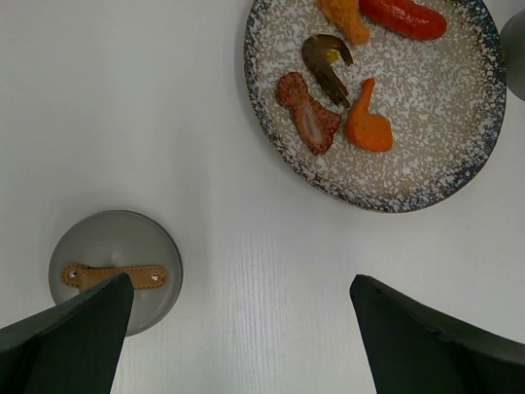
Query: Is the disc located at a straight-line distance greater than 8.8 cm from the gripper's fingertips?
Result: Yes
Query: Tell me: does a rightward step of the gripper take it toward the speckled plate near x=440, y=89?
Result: Yes
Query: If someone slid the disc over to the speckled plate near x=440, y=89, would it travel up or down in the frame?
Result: up
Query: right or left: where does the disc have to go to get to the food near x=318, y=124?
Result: right
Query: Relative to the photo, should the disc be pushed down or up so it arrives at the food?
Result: up
